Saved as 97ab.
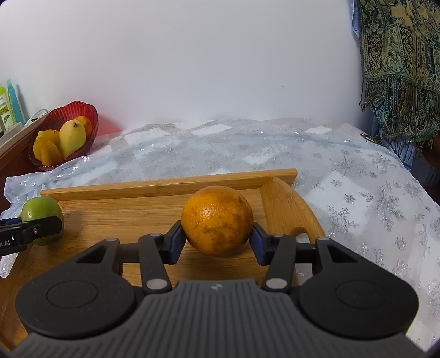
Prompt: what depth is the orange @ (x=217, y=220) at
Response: 0.118 m

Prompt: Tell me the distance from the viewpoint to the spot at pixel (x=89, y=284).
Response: 0.049 m

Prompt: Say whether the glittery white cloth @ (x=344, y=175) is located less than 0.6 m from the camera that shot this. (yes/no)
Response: Yes

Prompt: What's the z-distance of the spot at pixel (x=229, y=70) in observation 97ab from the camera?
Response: 0.457 m

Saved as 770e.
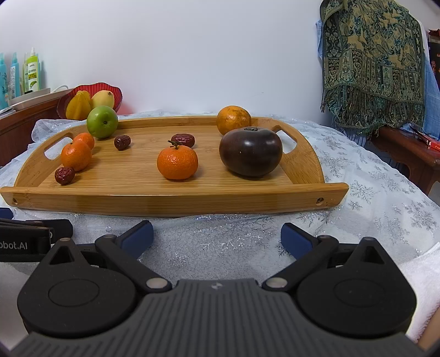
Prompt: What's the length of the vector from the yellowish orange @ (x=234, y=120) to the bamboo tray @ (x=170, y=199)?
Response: 0.172 m

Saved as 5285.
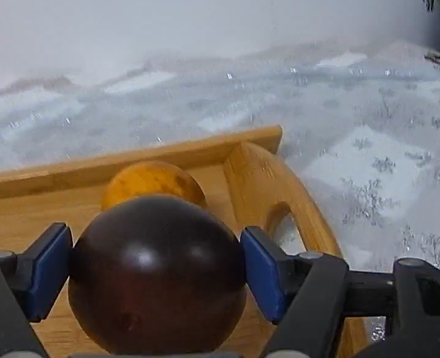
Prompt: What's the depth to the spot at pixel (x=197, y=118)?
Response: 0.396 m

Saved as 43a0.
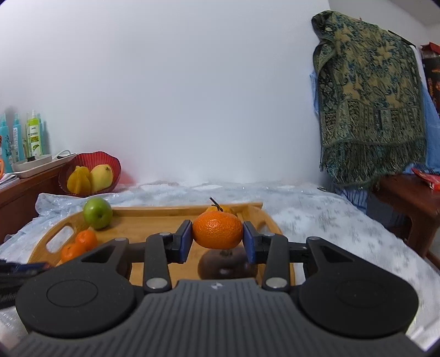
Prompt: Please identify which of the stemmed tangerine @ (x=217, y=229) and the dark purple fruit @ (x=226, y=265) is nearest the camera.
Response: The stemmed tangerine

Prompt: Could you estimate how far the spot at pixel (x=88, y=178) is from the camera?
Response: 0.499 m

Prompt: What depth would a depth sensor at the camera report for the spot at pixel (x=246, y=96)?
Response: 0.652 m

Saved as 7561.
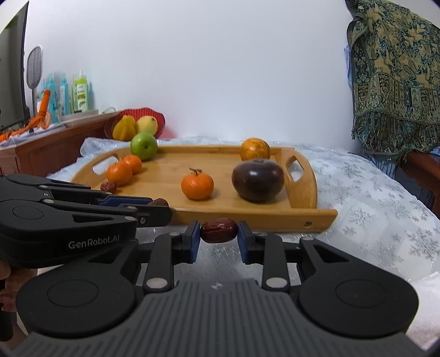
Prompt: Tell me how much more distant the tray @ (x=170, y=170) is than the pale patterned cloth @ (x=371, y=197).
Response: 0.101 m

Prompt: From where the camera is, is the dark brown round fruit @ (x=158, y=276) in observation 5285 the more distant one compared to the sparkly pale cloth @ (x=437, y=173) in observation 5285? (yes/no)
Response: No

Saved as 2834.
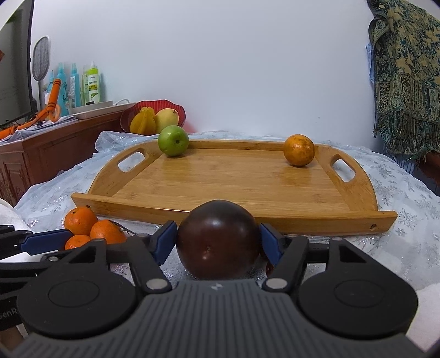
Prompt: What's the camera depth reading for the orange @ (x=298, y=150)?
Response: 0.296 m

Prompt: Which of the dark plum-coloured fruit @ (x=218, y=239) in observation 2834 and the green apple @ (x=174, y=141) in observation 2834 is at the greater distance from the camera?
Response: The green apple

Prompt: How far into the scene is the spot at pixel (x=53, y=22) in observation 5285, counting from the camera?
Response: 0.564 m

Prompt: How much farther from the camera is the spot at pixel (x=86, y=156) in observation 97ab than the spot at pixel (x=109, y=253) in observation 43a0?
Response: 0.275 m

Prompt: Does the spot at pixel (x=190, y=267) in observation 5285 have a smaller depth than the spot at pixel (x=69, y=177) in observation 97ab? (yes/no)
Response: Yes

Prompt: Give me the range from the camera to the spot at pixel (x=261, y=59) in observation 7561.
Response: 0.639 m

